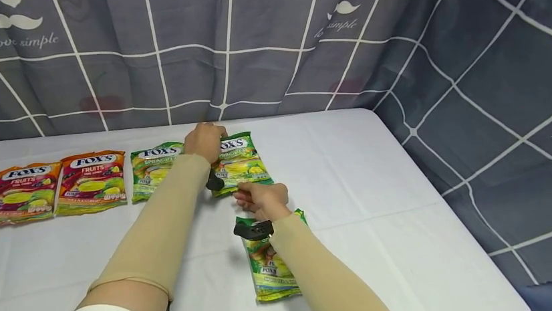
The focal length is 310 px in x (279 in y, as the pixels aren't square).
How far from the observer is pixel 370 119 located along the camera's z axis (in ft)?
2.956

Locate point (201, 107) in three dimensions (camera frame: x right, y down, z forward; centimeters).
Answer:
(-18.5, -13.4, 74.8)

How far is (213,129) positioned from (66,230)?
354 mm

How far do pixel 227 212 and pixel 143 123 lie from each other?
0.339 meters

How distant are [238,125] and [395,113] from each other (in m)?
0.413

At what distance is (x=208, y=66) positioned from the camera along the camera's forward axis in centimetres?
64.2

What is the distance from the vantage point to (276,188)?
1.874ft

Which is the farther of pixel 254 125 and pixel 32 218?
pixel 254 125

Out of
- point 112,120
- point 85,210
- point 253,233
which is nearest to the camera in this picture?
point 253,233

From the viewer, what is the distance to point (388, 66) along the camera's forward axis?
0.808m

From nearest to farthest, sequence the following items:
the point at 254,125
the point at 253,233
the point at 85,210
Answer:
the point at 253,233 → the point at 85,210 → the point at 254,125

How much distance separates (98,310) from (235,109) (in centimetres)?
58.9

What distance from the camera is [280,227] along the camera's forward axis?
49.9 centimetres

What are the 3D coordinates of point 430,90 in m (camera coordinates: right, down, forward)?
(0.332, -0.160, 0.725)

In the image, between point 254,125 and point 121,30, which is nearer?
point 121,30

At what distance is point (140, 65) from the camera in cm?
58.7

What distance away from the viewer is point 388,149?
82.2 centimetres

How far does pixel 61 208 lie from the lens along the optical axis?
55.1 cm

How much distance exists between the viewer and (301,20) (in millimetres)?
596

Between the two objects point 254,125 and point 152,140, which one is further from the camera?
point 254,125

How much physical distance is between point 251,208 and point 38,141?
574mm

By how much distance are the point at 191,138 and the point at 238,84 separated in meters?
0.179

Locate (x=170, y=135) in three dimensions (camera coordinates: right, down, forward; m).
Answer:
(-0.267, -0.056, 0.755)
